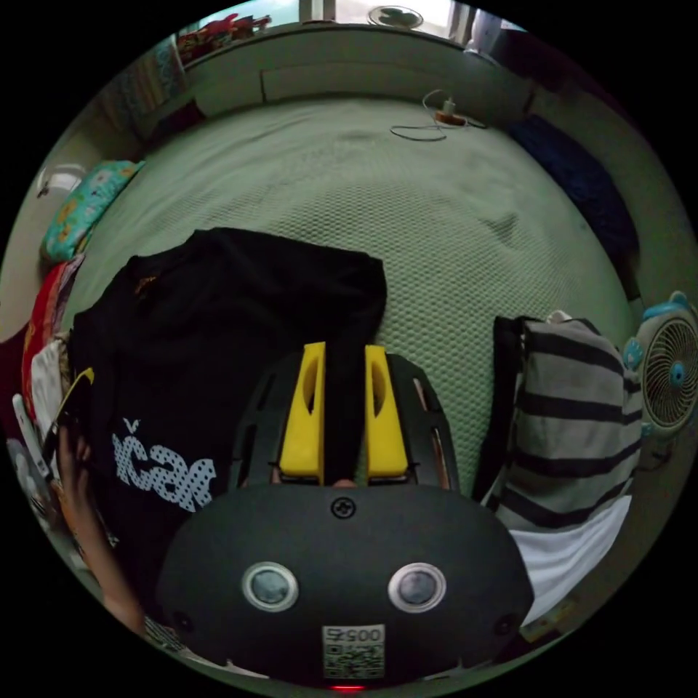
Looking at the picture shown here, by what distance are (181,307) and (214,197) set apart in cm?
23.7

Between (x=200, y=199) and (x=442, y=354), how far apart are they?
484 mm

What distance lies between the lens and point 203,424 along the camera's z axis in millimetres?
174

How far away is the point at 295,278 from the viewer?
196 millimetres

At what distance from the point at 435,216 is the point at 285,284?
0.228 meters

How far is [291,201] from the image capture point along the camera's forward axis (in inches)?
9.53

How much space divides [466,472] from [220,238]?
1.268ft

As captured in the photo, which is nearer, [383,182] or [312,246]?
[312,246]

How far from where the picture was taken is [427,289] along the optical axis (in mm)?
207

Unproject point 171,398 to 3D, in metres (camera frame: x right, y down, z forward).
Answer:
(-0.211, 0.052, 0.180)

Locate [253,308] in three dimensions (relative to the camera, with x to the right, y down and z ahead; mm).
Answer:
(-104, -48, 198)

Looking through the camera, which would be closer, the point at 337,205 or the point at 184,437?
the point at 184,437

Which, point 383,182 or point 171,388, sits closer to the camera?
point 171,388

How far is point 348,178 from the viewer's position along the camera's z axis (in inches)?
10.21

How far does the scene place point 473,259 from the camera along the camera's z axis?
21.9 centimetres

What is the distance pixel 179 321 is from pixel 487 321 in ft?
1.171

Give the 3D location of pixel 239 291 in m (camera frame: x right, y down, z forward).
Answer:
(-0.125, -0.070, 0.200)

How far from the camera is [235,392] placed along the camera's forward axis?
7.25 inches

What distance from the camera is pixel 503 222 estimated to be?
0.248m

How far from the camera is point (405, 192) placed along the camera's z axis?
251 millimetres

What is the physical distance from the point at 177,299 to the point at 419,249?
311mm
